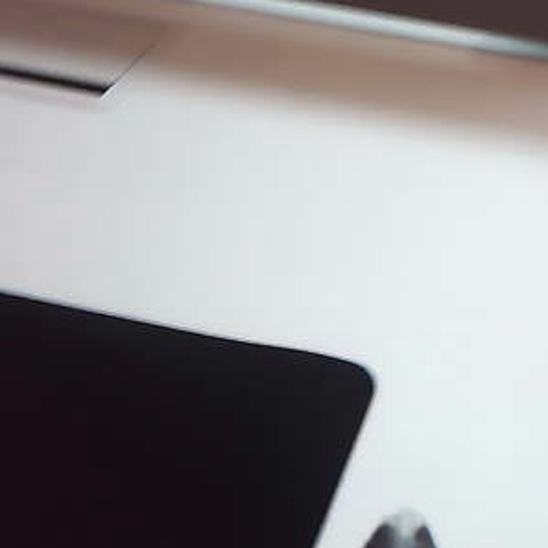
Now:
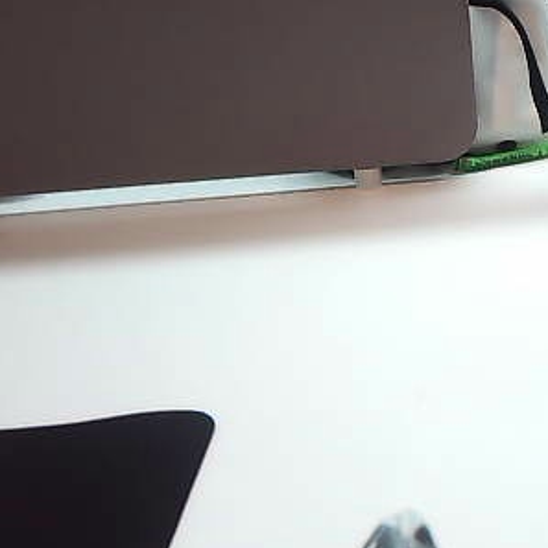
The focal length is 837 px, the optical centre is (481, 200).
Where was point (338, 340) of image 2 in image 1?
[514, 298]
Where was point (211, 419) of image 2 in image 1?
[371, 378]
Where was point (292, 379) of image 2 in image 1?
[460, 340]
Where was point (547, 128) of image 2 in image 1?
out of view
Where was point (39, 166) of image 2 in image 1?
out of view
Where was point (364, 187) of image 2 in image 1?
out of view
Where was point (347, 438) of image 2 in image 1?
[509, 447]
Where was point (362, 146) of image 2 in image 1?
out of view
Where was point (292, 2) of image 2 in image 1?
out of view
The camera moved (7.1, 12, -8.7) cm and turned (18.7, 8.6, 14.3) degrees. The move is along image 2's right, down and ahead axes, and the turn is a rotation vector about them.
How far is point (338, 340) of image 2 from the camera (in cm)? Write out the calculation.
Match in image 1: (514, 298)
Lens distortion: small
Without the rotation = (514, 298) rotated by (-18.7, -8.6, -14.3) degrees = (448, 599)
Parallax in y = 599 - 340 = 259 px
Pixels from centre = 599 - 200 = 399 px
Depth = (focal length · move down - pixels from centre · move ahead) / parallax = (837 · 12 - 399 · (-8.7)) / 259 = (10044 - (-3471.3)) / 259 = 13515.3 / 259 = 52.2 cm
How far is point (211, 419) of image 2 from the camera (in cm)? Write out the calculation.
Match in image 1: (371, 378)
Lens distortion: small
Without the rotation = (371, 378) rotated by (-18.7, -8.6, -14.3) degrees = (309, 750)
Parallax in y = 750 - 419 = 331 px
Pixels from centre = 750 - 200 = 550 px
Depth = (focal length · move down - pixels from centre · move ahead) / parallax = (837 · 12 - 550 · (-8.7)) / 331 = (10044 - (-4785)) / 331 = 14829 / 331 = 44.8 cm
